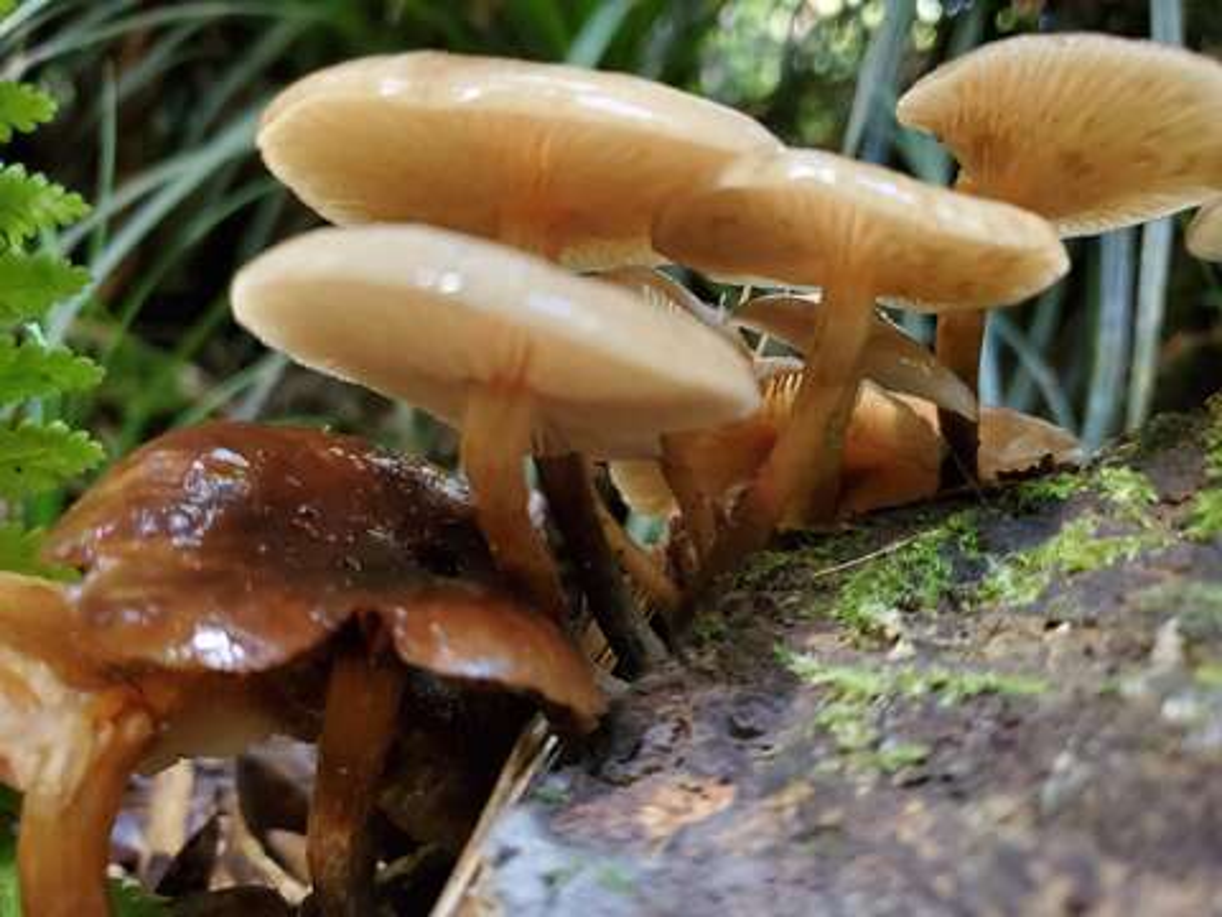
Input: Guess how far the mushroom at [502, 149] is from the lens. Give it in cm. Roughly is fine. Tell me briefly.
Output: The depth is 24 cm.
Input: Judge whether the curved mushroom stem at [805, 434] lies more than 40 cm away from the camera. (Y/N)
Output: N
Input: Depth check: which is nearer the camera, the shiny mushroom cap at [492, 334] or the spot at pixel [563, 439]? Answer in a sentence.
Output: The shiny mushroom cap at [492, 334] is closer to the camera.
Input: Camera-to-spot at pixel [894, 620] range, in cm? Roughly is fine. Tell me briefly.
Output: It's about 24 cm away.
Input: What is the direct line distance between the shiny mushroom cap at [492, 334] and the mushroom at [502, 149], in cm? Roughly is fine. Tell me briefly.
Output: Just about 3 cm.
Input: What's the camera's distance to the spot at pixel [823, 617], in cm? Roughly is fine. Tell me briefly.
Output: 24 cm.
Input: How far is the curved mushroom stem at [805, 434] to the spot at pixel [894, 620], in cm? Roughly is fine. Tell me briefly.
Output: About 3 cm, straight-line.
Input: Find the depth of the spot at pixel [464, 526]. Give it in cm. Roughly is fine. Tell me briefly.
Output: Around 26 cm.
